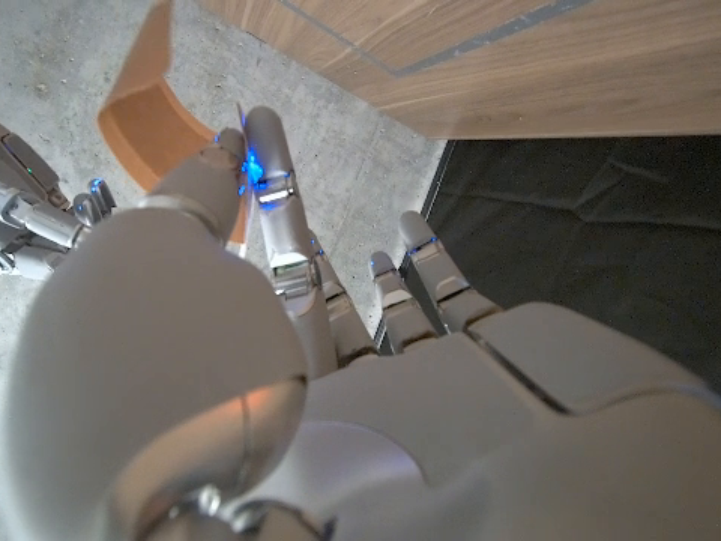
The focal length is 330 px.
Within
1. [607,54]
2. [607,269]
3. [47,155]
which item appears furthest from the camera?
[47,155]

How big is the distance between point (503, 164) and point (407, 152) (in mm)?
237

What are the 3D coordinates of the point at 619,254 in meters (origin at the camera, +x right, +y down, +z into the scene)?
(0.357, -0.019, 0.530)

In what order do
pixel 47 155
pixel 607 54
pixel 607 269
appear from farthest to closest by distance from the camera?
pixel 47 155
pixel 607 269
pixel 607 54

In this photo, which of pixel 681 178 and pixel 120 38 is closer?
pixel 681 178

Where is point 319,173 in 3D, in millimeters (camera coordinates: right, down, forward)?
(-106, -217, 813)

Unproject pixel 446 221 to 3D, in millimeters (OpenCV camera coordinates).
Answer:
(199, -107, 845)

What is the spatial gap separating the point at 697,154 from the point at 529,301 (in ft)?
0.854

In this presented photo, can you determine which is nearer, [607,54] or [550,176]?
[607,54]

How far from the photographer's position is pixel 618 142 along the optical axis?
57.2cm

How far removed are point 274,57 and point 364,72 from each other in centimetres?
21.8

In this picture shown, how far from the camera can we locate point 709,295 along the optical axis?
44.1 centimetres

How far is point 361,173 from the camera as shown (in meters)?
0.854

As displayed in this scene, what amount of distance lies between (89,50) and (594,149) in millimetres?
912

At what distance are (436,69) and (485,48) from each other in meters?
0.105

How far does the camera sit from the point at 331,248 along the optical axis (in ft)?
2.894

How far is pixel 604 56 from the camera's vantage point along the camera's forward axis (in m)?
0.378

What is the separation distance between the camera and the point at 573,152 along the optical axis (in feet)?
2.058

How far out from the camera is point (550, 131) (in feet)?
1.926

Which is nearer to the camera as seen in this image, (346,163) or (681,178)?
(681,178)

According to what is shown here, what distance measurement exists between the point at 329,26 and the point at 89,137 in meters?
0.518

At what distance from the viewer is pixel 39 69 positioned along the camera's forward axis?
55.6cm

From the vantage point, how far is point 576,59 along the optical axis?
398mm
